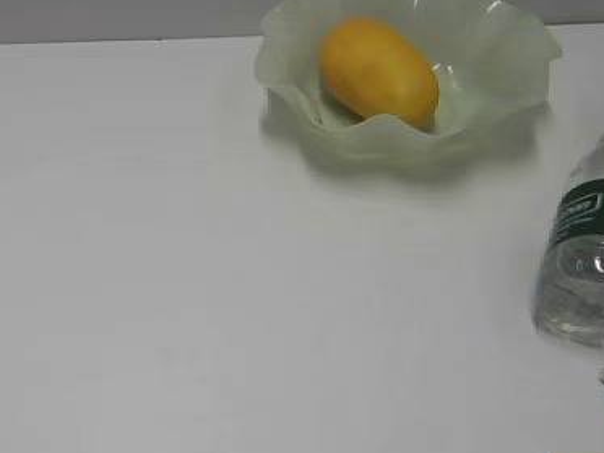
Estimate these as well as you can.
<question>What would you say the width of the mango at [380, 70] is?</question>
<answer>The width across the mango at [380, 70] works out to 6.1 centimetres.</answer>
